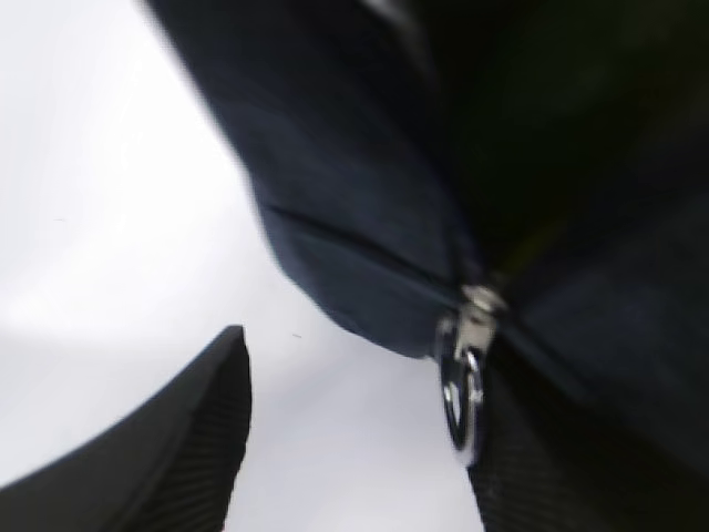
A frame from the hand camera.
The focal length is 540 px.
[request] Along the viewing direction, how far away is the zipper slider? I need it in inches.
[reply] ~4.5 in
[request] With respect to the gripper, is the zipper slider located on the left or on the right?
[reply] right
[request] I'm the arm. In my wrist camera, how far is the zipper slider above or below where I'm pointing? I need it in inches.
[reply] 0.4 in up
